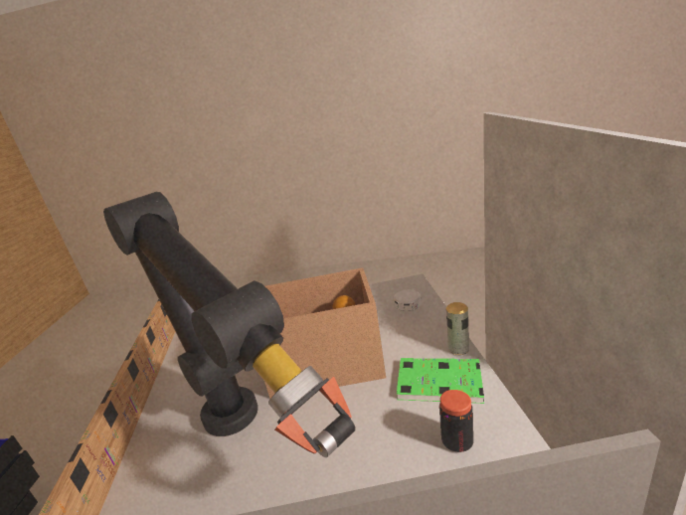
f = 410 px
Looking through the camera, the book at column 438, row 379 is about 983 millimetres away.
For the battery at column 334, row 434 versus the jar at column 456, row 421, closer to the camera is the battery.
The depth of the can at column 457, row 328 is 1040 millimetres.
The extra depth of pixel column 323, row 285 over pixel column 481, row 401 is 208 millimetres.
A straight line from the book at column 438, row 379 to the battery at column 334, row 434 would be 454 millimetres long.
